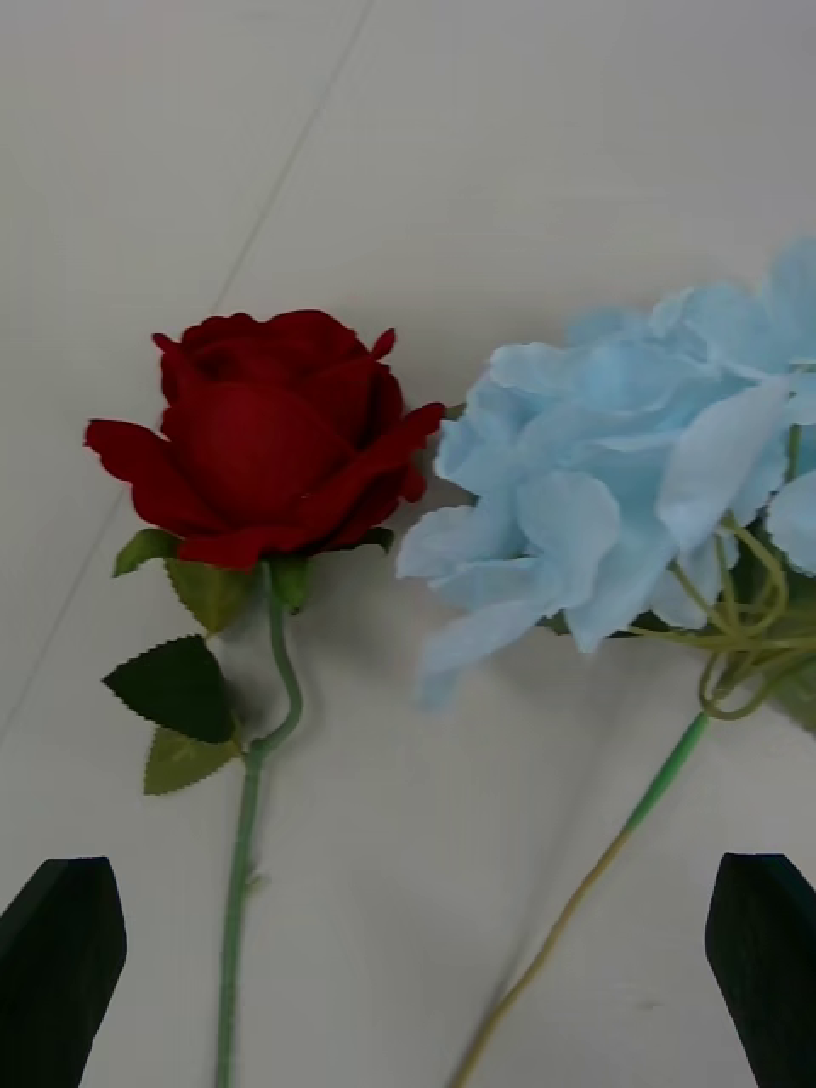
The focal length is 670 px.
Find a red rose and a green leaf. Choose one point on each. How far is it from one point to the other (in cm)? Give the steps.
Red rose: at (250, 439), depth ≈ 15.3 cm
Green leaf: at (182, 685), depth ≈ 19.1 cm
Difference in the image plane ≈ 7.0 cm
Depth difference = 19.1 - 15.3 = 3.8 cm
Straight-line distance = sqrt(difference in the image plane^2 + depth difference^2) = sqrt(7.0^2 + 3.8^2) = 8.0 cm
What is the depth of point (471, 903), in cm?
22.9
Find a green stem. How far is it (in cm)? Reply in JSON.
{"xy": [254, 765], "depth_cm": 23.7}
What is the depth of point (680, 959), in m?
0.212
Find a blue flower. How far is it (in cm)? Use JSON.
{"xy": [587, 481], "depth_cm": 11.6}
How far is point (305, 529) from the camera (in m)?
0.165
